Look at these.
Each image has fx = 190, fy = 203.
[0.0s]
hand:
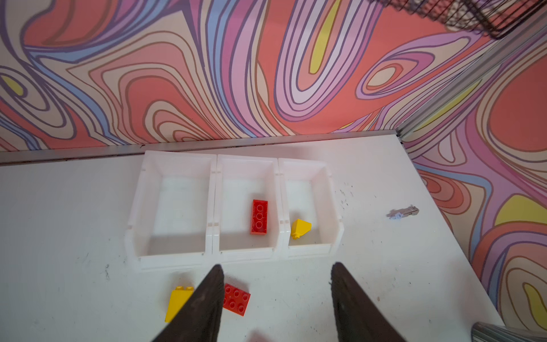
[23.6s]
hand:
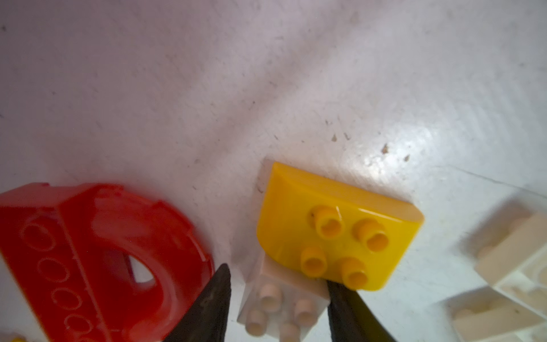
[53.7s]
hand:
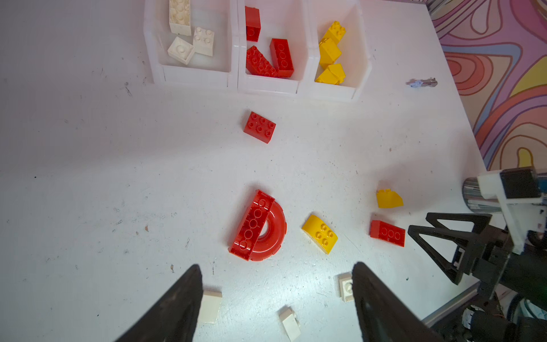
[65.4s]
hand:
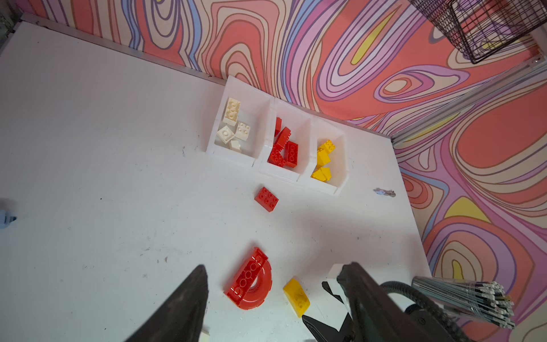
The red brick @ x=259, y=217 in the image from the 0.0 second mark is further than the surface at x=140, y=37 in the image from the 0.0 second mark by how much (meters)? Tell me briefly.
Looks like 0.121 m.

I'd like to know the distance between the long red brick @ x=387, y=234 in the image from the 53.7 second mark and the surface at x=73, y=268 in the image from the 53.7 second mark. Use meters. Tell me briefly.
I'd say 0.482 m.

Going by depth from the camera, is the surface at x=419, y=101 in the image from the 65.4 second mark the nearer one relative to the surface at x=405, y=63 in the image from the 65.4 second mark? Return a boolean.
false

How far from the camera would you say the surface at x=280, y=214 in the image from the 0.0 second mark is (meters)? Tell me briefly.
Somewhere near 0.348 m.

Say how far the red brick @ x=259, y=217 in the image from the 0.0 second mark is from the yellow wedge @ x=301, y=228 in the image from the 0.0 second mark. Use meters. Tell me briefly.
roughly 0.087 m

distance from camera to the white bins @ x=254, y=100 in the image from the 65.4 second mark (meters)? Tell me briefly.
Looks like 0.493 m.

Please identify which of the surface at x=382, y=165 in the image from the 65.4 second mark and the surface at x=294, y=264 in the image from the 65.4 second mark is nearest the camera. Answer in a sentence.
That's the surface at x=294, y=264 in the image from the 65.4 second mark.

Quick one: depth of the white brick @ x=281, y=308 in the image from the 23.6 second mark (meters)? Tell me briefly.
Close to 0.075 m.

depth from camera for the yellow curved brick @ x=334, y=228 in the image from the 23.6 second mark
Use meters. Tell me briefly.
Approximately 0.065 m.

